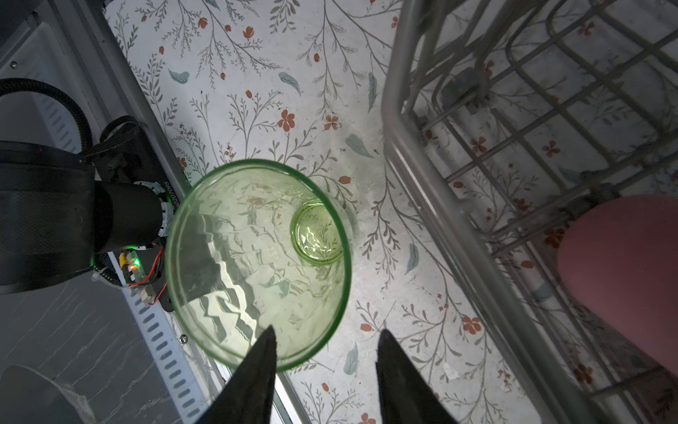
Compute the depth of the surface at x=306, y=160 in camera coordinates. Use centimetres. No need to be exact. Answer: The depth of the surface at x=306, y=160 is 24 cm.
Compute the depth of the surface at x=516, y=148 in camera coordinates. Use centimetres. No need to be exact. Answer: The depth of the surface at x=516, y=148 is 20 cm.
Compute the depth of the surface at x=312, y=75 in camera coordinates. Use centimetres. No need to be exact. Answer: The depth of the surface at x=312, y=75 is 23 cm.
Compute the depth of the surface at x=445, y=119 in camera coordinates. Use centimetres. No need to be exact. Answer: The depth of the surface at x=445, y=119 is 21 cm.
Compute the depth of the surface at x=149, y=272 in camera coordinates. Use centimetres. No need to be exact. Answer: The depth of the surface at x=149, y=272 is 26 cm.
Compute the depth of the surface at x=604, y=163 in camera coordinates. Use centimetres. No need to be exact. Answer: The depth of the surface at x=604, y=163 is 19 cm.
